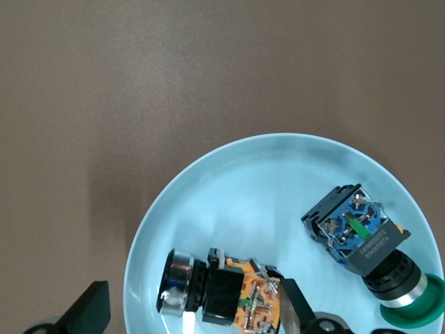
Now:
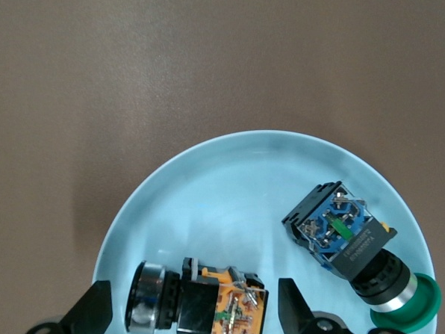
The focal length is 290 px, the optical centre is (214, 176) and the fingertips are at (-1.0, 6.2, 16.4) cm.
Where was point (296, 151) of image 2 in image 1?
[316, 153]
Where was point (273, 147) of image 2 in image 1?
[294, 149]
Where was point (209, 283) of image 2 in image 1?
[235, 271]
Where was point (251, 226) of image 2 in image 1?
[272, 221]
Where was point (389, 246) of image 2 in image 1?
[402, 247]
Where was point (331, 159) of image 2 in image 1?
[350, 162]
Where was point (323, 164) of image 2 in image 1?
[342, 167]
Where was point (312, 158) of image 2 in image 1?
[331, 161]
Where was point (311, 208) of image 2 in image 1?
[331, 207]
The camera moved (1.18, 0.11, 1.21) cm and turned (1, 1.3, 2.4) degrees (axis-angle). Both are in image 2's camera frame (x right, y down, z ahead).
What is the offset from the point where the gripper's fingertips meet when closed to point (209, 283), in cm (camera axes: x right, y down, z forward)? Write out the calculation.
In image 1: (235, 271)
Lens distortion: small
With the camera's turn undone = (235, 271) rotated by (-1, -1.3, -2.4) degrees = (233, 276)
Parallax in x = 233 - 209 = 24 px
Pixels from centre = 233 - 214 = 19 px
Depth = (focal length × move right - pixels from centre × move ahead) / parallax = (290 × 1.18 - 19 × 1.21) / 24 = (342.2 - 22.99) / 24 = 319.21 / 24 = 13.3 cm
Right of the camera = (x - centre x) × depth / focal length = (209 - 214) × 13.3 / 290 = -0.2 cm
Down from the camera = (y - centre y) × depth / focal length = (283 - 176) × 13.3 / 290 = 4.9 cm
Offset = (right, down, depth) - fingertips = (-0.2, 4.9, 13.3) - (-1.0, 6.2, 16.4) = (0.8, -1.3, -3.1) cm
Is that point where the fingertips would close? maybe
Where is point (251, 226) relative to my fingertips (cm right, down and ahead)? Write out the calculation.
In image 1: (272, 221)
Lens distortion: small
With the camera's turn undone = (272, 221) rotated by (-1, -1.3, -2.4) degrees = (267, 224)
Parallax in x = 267 - 251 = 16 px
Pixels from centre = 267 - 214 = 53 px
Depth = (focal length × move right - pixels from centre × move ahead) / parallax = (290 × 1.18 - 53 × 1.21) / 16 = (342.2 - 64.13) / 16 = 278.07 / 16 = 17.4 cm
Right of the camera = (x - centre x) × depth / focal length = (251 - 214) × 17.4 / 290 = 2.2 cm
Down from the camera = (y - centre y) × depth / focal length = (226 - 176) × 17.4 / 290 = 3.0 cm
Offset = (right, down, depth) - fingertips = (2.2, 3.0, 17.4) - (-1.0, 6.2, 16.4) = (3.2, -3.2, 1.0) cm
Is that point where the fingertips would close? no
